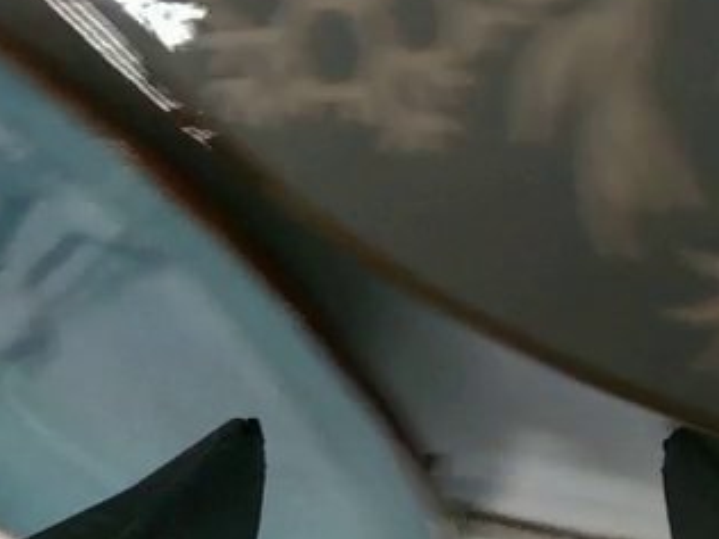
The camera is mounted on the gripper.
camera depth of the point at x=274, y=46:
0.10 metres
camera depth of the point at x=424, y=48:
0.09 metres
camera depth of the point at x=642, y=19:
0.08 metres
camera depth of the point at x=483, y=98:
0.09 metres
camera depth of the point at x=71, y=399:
0.23 metres
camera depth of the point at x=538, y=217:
0.10 metres
